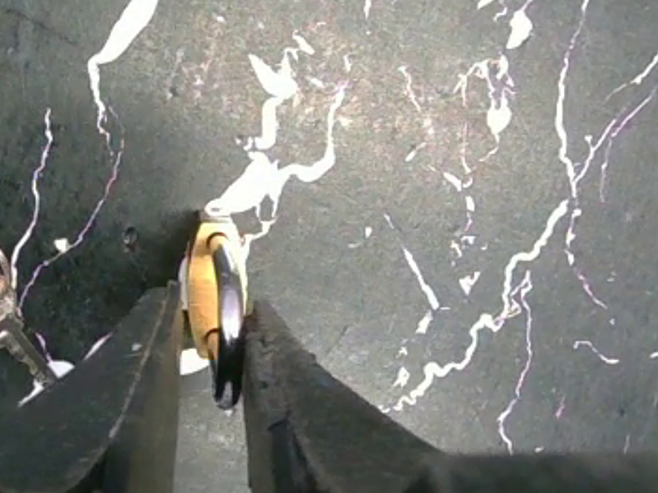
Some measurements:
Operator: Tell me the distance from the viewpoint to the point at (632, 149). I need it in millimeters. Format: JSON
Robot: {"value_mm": 217}
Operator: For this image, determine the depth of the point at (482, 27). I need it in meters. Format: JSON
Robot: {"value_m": 0.204}
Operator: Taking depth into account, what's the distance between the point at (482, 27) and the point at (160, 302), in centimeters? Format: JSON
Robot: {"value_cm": 11.2}
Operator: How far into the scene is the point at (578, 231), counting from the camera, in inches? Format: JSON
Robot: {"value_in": 8.6}
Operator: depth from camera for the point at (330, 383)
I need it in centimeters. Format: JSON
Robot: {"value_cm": 10.2}
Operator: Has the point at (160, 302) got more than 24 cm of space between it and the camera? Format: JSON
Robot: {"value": false}
